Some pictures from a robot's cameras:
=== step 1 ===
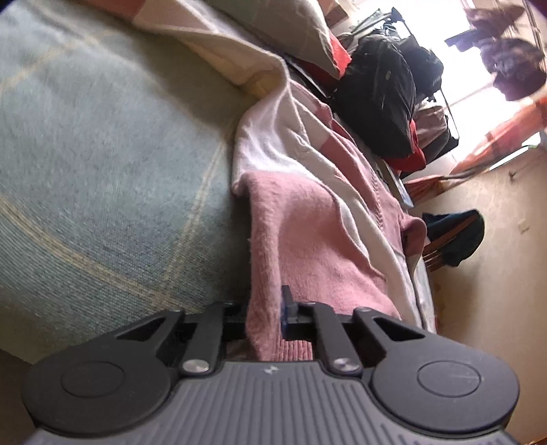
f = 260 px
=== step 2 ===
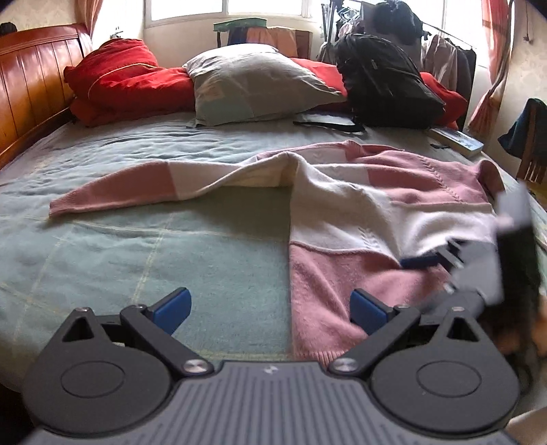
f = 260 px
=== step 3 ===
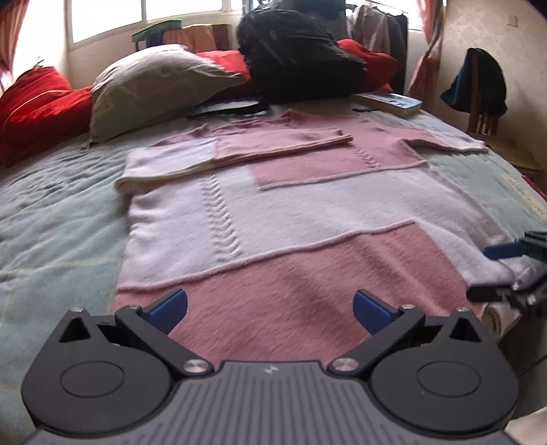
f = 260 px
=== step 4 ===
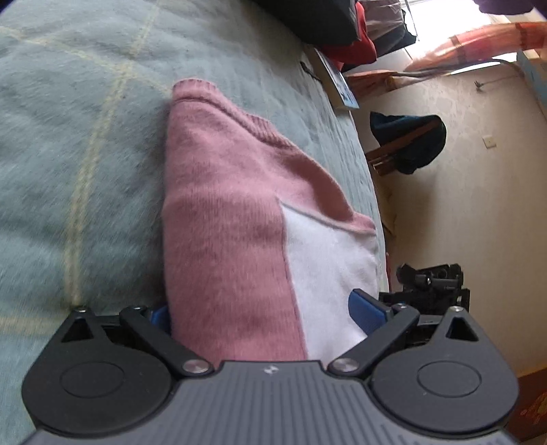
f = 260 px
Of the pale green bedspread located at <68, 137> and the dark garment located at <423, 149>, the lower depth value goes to the pale green bedspread.
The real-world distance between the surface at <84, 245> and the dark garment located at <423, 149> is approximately 146 cm.
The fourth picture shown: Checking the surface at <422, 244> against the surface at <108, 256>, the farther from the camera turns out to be the surface at <422, 244>.
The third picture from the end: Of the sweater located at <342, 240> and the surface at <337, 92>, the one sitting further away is the surface at <337, 92>.
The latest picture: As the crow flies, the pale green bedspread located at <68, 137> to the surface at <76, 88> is 3 cm.
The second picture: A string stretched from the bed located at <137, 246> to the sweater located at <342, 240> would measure 25 cm.
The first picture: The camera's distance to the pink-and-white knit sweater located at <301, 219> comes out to 18 cm.
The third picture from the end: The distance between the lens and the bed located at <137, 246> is 28 cm.
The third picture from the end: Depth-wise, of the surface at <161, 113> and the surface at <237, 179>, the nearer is the surface at <237, 179>.
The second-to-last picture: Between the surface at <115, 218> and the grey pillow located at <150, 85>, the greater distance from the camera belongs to the grey pillow located at <150, 85>.
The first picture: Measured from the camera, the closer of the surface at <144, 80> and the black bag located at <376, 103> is the surface at <144, 80>.
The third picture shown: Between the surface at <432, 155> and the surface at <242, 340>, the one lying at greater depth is the surface at <432, 155>.
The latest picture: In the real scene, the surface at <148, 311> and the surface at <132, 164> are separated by 8 cm, point to point.
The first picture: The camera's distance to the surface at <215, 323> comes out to 8 cm.
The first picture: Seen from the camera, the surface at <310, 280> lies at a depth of 18 cm.
